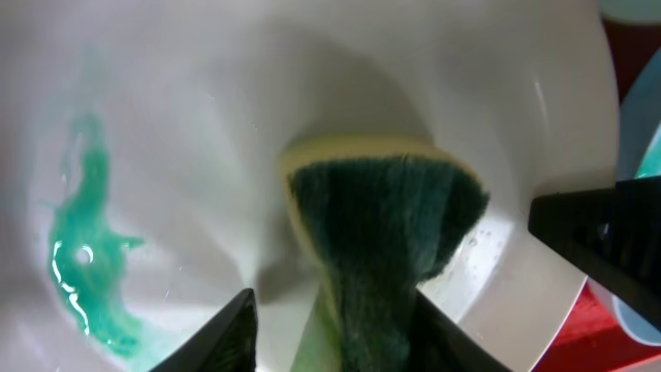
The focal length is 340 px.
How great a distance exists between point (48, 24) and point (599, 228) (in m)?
0.159

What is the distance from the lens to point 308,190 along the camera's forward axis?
3.13 inches

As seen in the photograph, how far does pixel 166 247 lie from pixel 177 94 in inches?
1.70

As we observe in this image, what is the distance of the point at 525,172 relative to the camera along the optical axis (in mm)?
127

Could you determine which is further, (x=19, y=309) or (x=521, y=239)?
(x=521, y=239)

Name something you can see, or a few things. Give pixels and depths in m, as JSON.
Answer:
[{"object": "white plate", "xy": [208, 115], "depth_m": 0.089}, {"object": "sponge", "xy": [384, 221], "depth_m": 0.079}]

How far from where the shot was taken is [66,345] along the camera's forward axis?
9.4cm

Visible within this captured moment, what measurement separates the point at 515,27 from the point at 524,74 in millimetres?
16

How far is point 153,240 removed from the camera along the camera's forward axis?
94 mm

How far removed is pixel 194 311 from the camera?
0.105m

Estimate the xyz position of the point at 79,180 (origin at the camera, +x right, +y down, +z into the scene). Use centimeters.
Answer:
(-6.4, -0.2, 8.4)

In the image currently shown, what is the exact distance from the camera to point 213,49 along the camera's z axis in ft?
0.277

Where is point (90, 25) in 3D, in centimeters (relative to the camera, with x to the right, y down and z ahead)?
(-5.4, -3.6, 7.4)

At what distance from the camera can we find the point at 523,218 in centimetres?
13.3

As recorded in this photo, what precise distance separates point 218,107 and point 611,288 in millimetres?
132

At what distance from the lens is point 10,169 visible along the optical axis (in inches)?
3.09

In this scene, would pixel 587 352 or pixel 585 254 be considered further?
pixel 587 352
